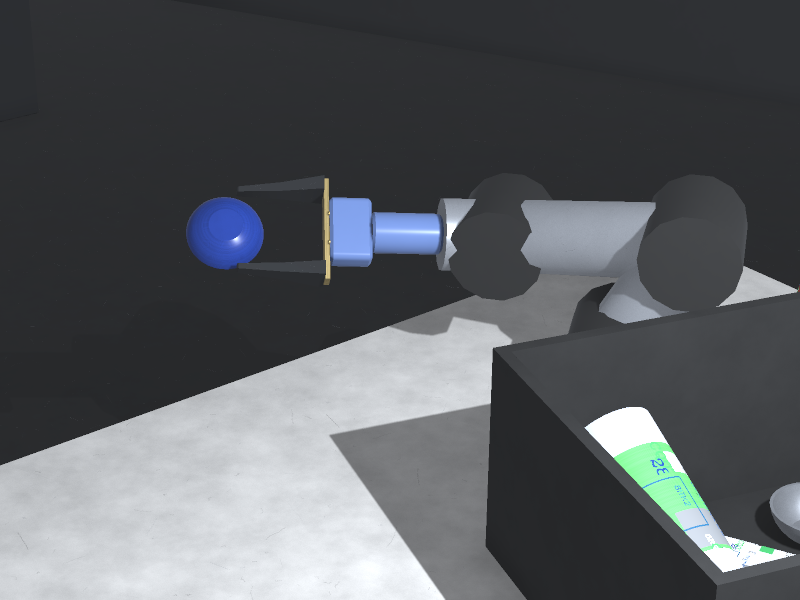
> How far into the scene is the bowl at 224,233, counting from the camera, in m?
1.93
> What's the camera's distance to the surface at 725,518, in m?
1.80
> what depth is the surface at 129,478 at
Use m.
1.86
